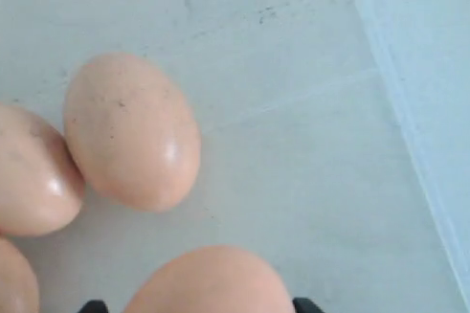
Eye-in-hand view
Q: How far should the jaws open to grab the egg located at (x=130, y=127) in inches? Tell me briefly.
A: I'd say 1.6 inches.
